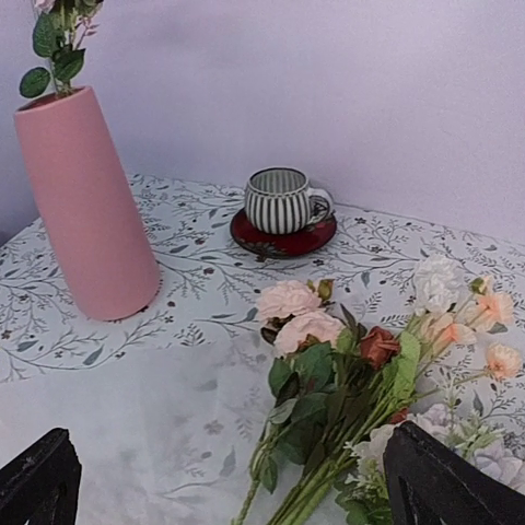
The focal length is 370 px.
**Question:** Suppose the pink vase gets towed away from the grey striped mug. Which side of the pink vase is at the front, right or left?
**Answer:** left

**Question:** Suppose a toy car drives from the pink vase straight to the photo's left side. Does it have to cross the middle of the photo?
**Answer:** no

